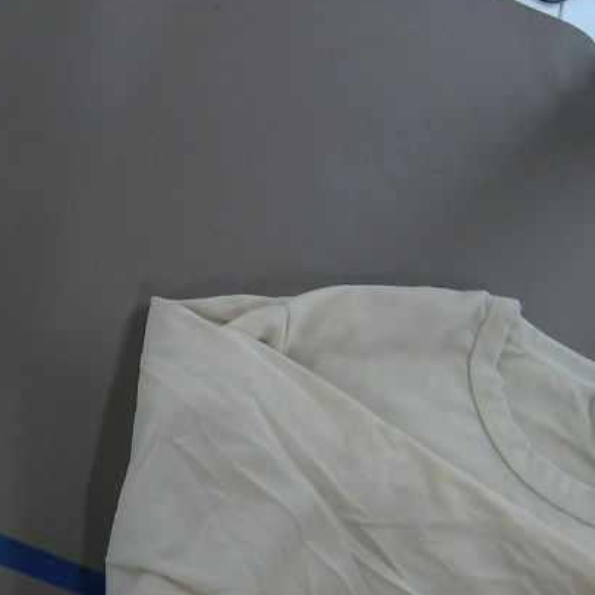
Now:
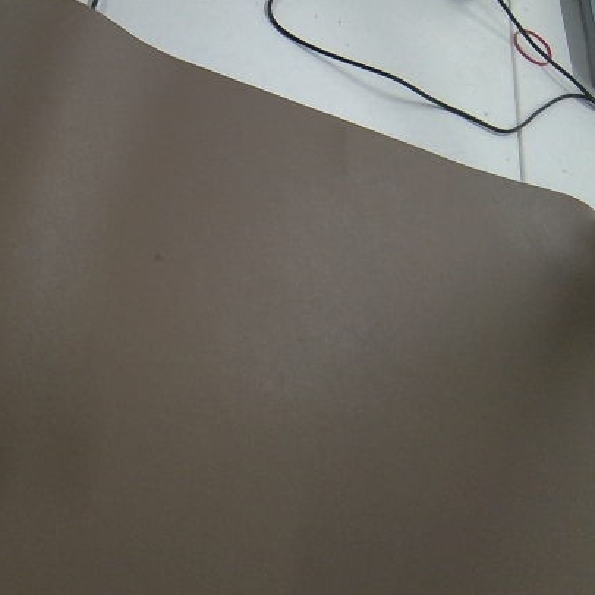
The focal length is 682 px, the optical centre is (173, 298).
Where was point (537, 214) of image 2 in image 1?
[543, 39]
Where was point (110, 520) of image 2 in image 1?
[157, 175]
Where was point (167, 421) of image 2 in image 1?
[208, 121]
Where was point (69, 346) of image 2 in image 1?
[141, 54]
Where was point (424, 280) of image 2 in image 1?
[432, 69]
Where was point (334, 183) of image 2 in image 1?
out of view
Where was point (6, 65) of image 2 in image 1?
out of view
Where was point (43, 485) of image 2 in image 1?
[111, 141]
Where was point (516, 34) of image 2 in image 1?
out of view
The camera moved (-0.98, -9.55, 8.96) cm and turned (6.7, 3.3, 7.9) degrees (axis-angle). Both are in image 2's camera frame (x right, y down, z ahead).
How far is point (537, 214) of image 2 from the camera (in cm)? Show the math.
Same point in image 1: (543, 39)
Lens distortion: small
With the camera's turn undone = (543, 39) rotated by (-6.7, -3.3, -7.9) degrees = (450, 90)
Disparity in y = 90 - 214 = -124 px
Pixels from centre = 90 - 298 = -208 px
Depth = (focal length · move down - pixels from centre · move ahead) / disparity = (682 · (-9.55) - (-208) · 8.96) / (-124) = (-6513.1 - (-1863.68)) / (-124) = -4649.42 / (-124) = 37.5 cm
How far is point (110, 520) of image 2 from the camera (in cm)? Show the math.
Same point in image 1: (157, 175)
Lens distortion: small
With the camera's turn undone = (157, 175) rotated by (-6.7, -3.3, -7.9) degrees = (107, 261)
Disparity in y = 261 - 520 = -259 px
Pixels from centre = 261 - 298 = -37 px
Depth = (focal length · move down - pixels from centre · move ahead) / disparity = (682 · (-9.55) - (-37) · 8.96) / (-259) = (-6513.1 - (-331.52)) / (-259) = -6181.58 / (-259) = 23.9 cm
